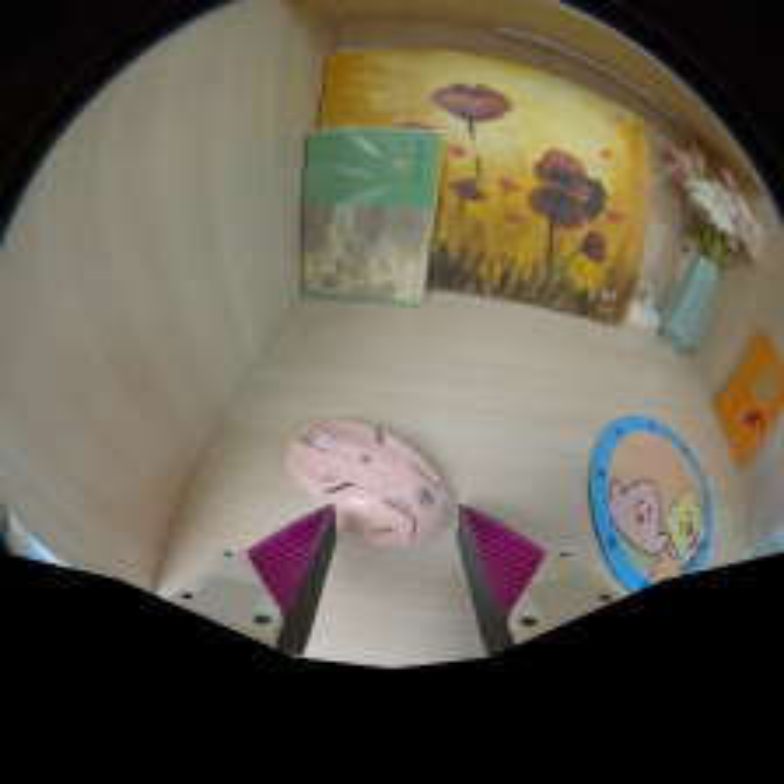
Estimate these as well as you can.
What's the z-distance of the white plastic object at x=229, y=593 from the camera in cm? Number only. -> 6.9
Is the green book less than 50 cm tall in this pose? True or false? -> True.
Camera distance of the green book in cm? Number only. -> 31.5
